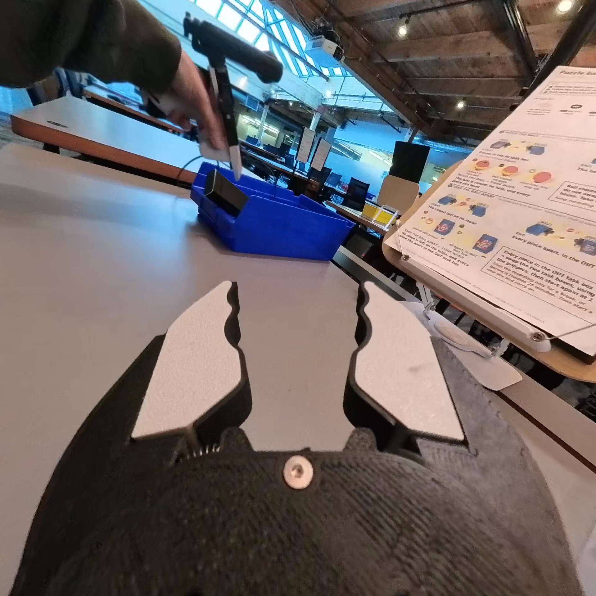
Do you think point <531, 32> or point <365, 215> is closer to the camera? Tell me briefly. Looks like point <365, 215>.
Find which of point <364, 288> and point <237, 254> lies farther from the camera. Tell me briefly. The more distant is point <237, 254>.
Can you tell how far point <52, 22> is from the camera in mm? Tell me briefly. 226 millimeters from the camera.
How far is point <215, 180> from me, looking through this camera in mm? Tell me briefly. The camera is 431 millimeters from point <215, 180>.
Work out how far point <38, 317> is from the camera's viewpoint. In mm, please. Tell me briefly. It's about 188 millimeters away.
